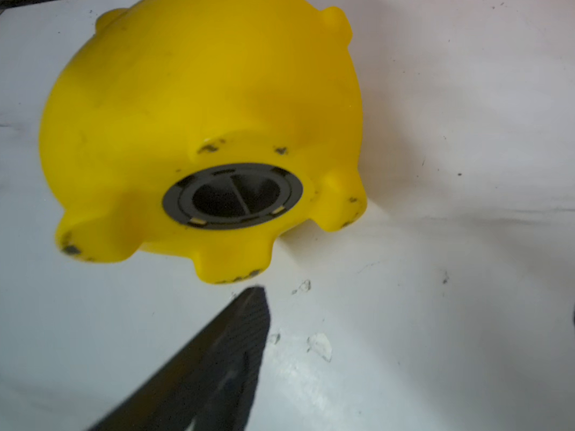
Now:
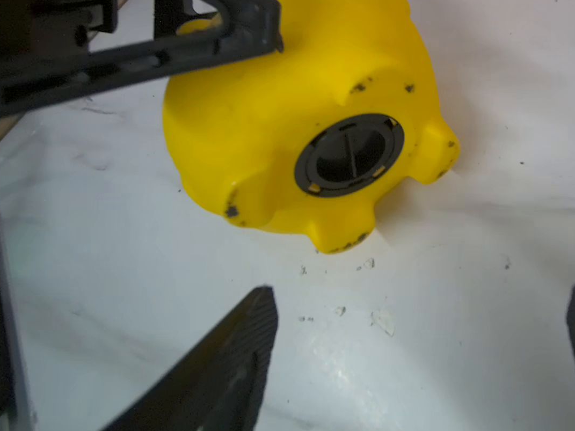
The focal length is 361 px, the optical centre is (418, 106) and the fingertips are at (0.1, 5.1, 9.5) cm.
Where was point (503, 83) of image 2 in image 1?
[437, 95]
